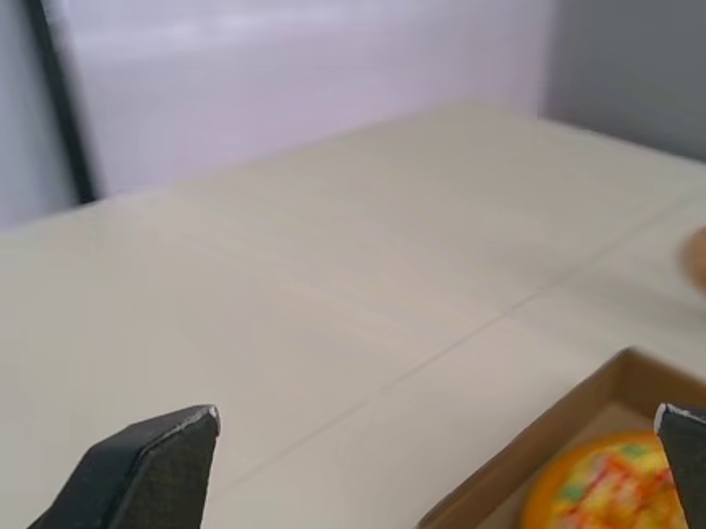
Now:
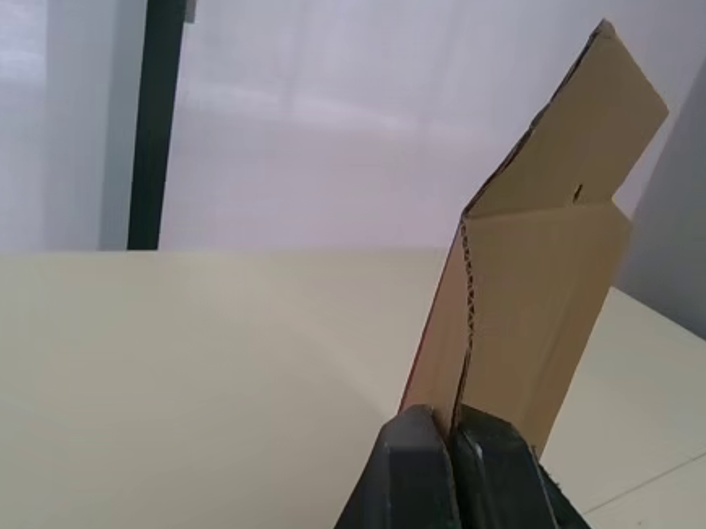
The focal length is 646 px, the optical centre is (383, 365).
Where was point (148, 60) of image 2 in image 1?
[31, 29]
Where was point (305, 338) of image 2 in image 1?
[242, 241]
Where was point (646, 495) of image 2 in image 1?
[560, 288]
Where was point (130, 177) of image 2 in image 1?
[58, 147]
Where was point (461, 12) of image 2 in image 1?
out of view
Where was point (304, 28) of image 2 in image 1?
out of view
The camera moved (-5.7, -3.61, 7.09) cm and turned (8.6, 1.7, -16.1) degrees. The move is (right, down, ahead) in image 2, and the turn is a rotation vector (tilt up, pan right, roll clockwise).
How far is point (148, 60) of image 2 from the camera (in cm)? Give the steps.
Same point in image 1: (31, 29)
Lens distortion: small
Corrected for the turn = (31, 29) rotated by (-8.6, -1.7, 16.1) degrees = (121, 60)
Parallax in x = 121 − 148 = -27 px
Pixels from centre = 121 − 383 = -262 px
Depth = (focal length × move right − pixels from centre × move ahead) ÷ parallax = (646 × (-5.7) − (-262) × 7.09) ÷ (-27) = (-3682.2 − (-1857.58)) ÷ (-27) = -1824.62 ÷ (-27) = 67.6 cm
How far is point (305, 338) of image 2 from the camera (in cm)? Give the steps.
Same point in image 1: (242, 241)
Lens distortion: small
Corrected for the turn = (242, 241) rotated by (-8.6, -1.7, 16.1) degrees = (251, 302)
Parallax in x = 251 − 305 = -54 px
Pixels from centre = 251 − 383 = -132 px
Depth = (focal length × move right − pixels from centre × move ahead) ÷ parallax = (646 × (-5.7) − (-132) × 7.09) ÷ (-54) = (-3682.2 − (-935.88)) ÷ (-54) = -2746.32 ÷ (-54) = 50.9 cm
